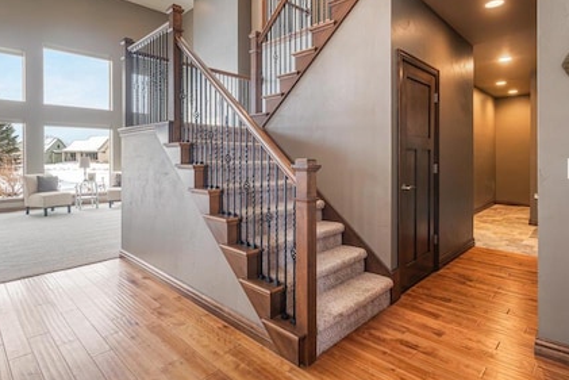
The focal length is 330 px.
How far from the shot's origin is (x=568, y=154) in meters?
1.99

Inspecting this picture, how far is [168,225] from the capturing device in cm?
326

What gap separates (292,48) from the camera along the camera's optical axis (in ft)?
16.1

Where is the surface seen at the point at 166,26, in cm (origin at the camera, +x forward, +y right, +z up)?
(324, -119, 167)

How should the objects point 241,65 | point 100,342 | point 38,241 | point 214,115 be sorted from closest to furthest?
point 100,342, point 214,115, point 38,241, point 241,65

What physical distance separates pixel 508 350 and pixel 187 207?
261 centimetres

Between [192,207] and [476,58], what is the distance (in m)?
4.85

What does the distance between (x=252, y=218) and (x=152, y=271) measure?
1553 mm

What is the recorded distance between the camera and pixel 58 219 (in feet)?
22.2

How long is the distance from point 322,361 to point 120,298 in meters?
1.92

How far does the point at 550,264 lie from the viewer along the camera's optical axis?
2.11 metres

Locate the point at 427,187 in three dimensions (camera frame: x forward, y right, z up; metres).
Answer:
(3.49, 1.52, 0.05)

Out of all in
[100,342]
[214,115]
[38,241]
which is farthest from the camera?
[38,241]

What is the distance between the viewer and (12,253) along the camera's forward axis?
14.4 ft

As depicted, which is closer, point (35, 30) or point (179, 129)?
point (179, 129)

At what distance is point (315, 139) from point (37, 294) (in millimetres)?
2965

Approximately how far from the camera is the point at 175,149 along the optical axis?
302cm

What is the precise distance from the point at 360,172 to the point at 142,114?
8.56 ft

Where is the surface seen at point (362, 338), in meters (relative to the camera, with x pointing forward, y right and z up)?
(2.43, 0.56, -1.03)

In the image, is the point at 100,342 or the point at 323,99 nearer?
the point at 100,342

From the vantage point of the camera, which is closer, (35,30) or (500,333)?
(500,333)

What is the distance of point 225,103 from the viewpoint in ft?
8.94

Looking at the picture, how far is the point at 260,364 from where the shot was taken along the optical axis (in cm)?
212
